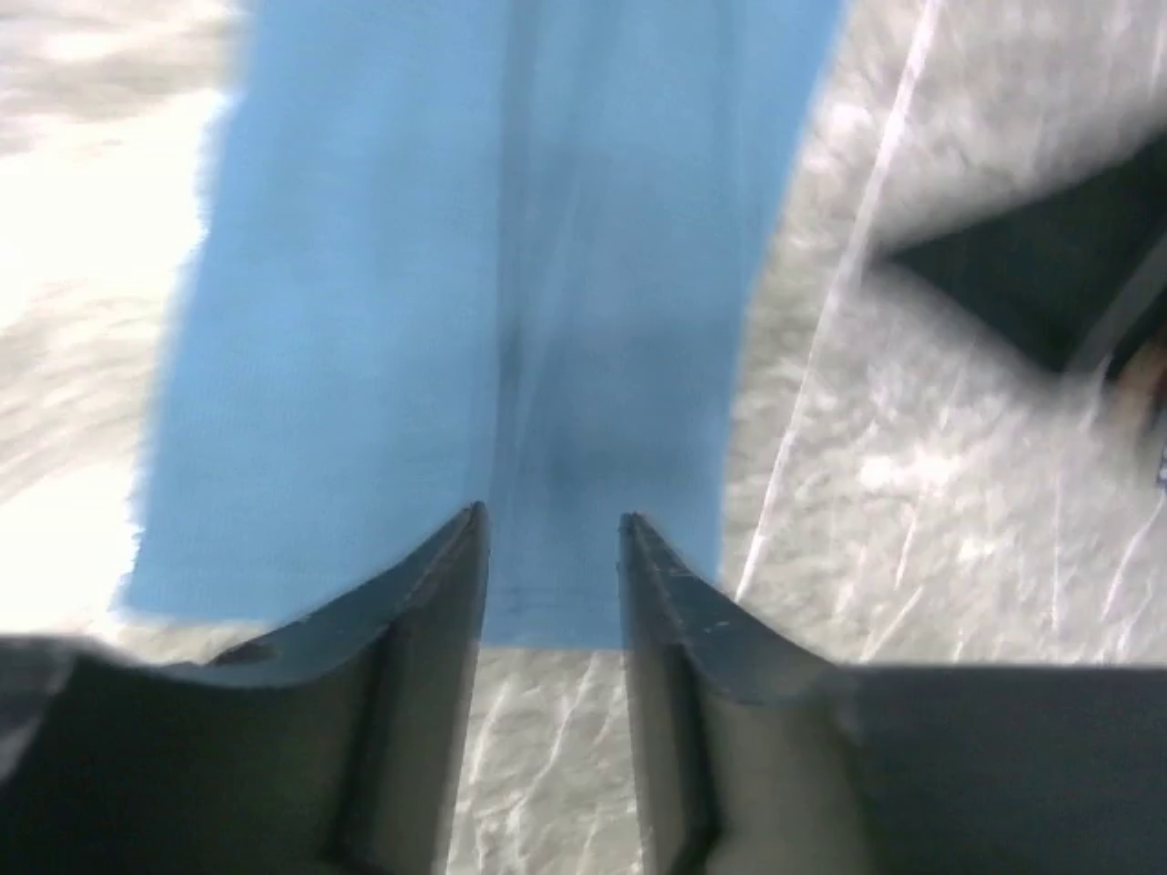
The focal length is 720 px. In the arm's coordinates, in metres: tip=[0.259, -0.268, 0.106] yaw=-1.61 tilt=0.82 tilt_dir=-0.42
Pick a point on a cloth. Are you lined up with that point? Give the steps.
Cloth: pixel (493, 214)
Spot straight below the gripper: (459, 460)
Offset right in the picture ~ 0.011 m
Offset up in the picture ~ 0.078 m
Picture right, in the arm's axes = (cos(yaw), sin(yaw)) = (cos(-1.61), sin(-1.61)) = (-0.039, -0.999)
Picture up, in the arm's axes = (-sin(yaw), cos(yaw)) = (0.999, -0.039)
Move = offset right * picture right + offset up * picture up = 0.011 * (-0.039, -0.999) + 0.078 * (0.999, -0.039) = (0.077, -0.014) m
Target = tip + move = (0.259, -0.268) + (0.077, -0.014) = (0.336, -0.282) m
Length of the move = sqrt(0.077**2 + (-0.014)**2) = 0.078 m
Lined up (within 0.02 m)? 0.078 >= 0.02, so no
